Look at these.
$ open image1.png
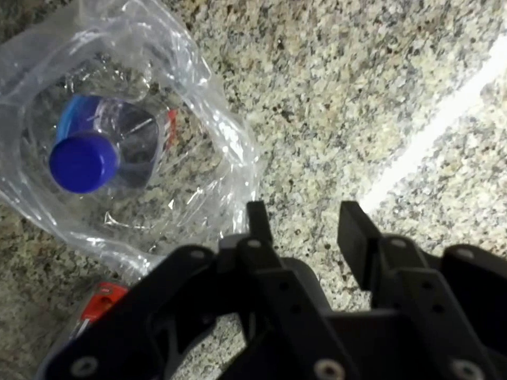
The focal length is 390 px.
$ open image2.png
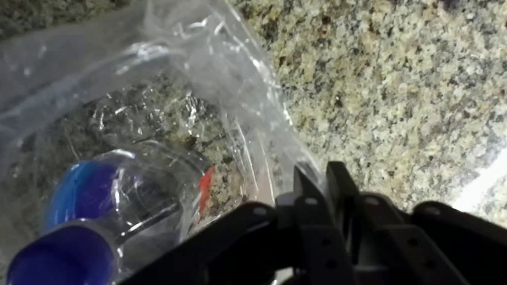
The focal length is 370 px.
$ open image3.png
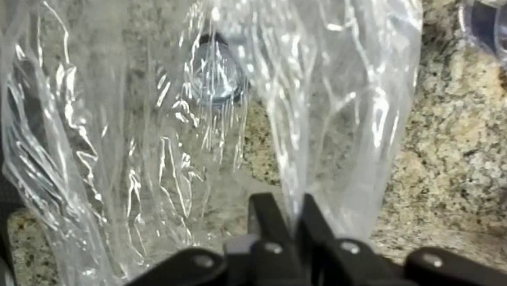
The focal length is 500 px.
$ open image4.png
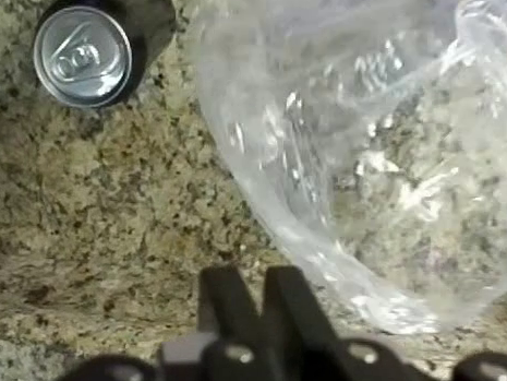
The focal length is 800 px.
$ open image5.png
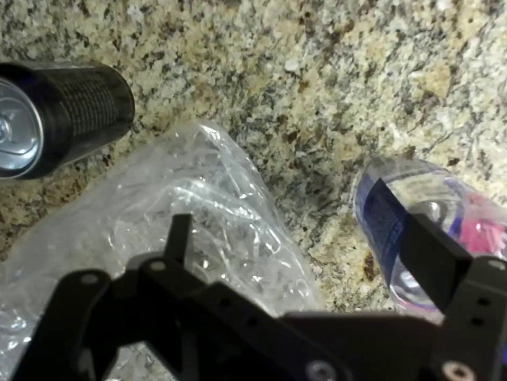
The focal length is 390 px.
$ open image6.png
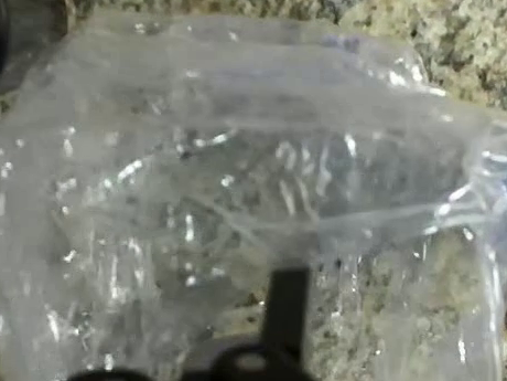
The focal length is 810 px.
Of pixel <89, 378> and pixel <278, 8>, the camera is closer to pixel <89, 378>.
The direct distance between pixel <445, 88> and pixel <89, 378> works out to 27 centimeters.
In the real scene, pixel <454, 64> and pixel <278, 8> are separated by 8 centimeters, point to point.
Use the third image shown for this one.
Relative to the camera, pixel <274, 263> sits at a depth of 12 centimeters.
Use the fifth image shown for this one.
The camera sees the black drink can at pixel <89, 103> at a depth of 23 centimeters.
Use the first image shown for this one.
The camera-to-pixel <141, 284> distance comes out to 10 centimeters.
